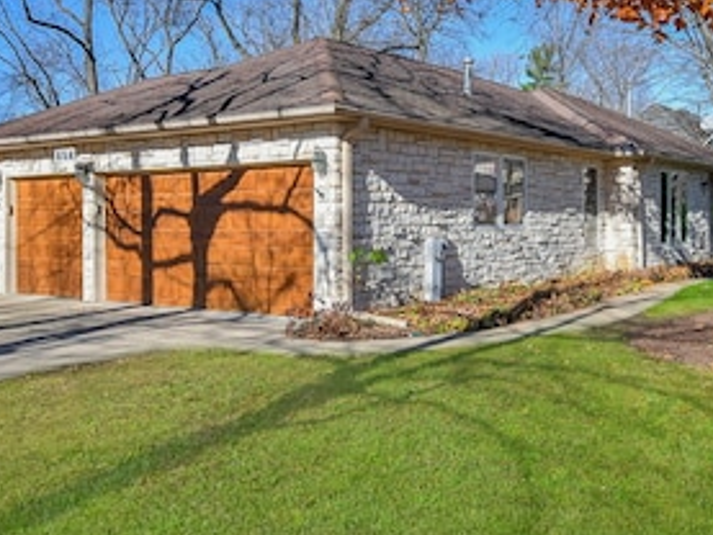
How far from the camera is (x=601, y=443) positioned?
5.18 m

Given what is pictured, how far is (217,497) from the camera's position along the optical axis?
458 centimetres

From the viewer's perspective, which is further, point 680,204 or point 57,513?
point 680,204

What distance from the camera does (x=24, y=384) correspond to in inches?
308

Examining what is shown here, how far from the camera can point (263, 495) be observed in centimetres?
459

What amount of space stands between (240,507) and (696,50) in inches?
1034

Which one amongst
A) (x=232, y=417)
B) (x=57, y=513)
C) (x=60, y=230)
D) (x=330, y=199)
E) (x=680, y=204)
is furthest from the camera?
(x=680, y=204)

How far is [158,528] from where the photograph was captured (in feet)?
13.8

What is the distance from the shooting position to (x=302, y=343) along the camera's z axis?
950cm

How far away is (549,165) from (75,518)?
12.5 meters

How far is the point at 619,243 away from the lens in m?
17.5

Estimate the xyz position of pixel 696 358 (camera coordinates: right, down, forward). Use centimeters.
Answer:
(323, 87, 763)

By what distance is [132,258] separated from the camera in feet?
47.1

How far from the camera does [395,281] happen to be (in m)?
12.1

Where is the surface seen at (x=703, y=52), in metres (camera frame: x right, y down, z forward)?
(11.78, -7.27, 26.25)

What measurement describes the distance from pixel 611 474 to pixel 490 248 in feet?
30.5

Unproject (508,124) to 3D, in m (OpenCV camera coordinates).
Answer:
(2.70, -2.53, 14.21)

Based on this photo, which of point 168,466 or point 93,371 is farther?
point 93,371

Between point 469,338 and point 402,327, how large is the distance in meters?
1.06

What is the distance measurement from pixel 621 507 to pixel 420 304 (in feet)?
26.0

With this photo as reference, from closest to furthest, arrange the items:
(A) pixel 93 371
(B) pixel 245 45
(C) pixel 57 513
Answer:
(C) pixel 57 513 < (A) pixel 93 371 < (B) pixel 245 45

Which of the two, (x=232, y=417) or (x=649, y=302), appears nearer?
(x=232, y=417)

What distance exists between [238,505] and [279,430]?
134cm
